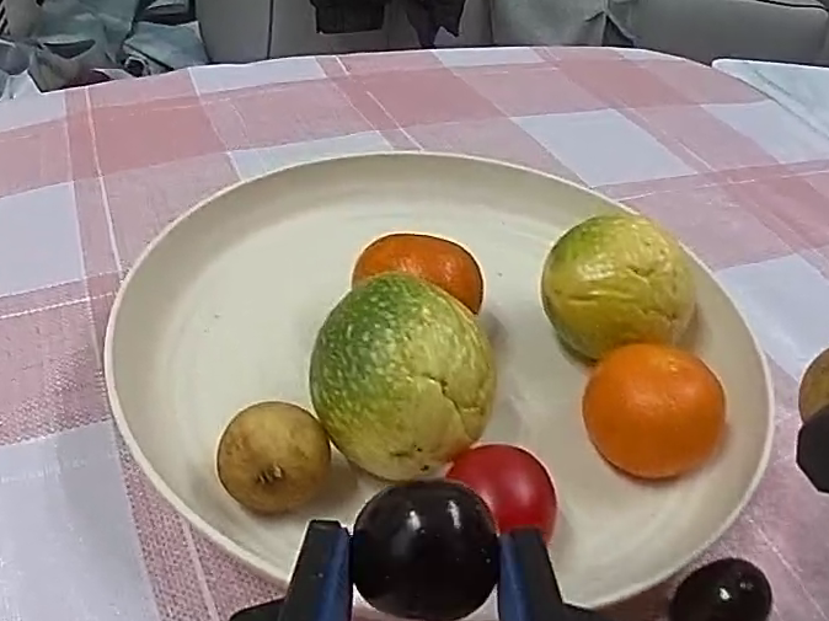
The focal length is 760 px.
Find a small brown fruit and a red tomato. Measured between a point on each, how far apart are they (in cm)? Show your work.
Small brown fruit: pixel (276, 442), depth ≈ 17.2 cm
Red tomato: pixel (502, 475), depth ≈ 17.1 cm
Difference in the image plane ≈ 5.2 cm
Depth difference = 17.2 - 17.1 = 0.1 cm
Straight-line distance = √(difference in the image plane² + depth difference²) = √(5.2² + 0.1²) = 5.2 cm
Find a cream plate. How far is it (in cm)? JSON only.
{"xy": [214, 320], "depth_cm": 23.3}
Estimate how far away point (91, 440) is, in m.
0.201
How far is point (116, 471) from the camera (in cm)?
19.5
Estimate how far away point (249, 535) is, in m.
0.173
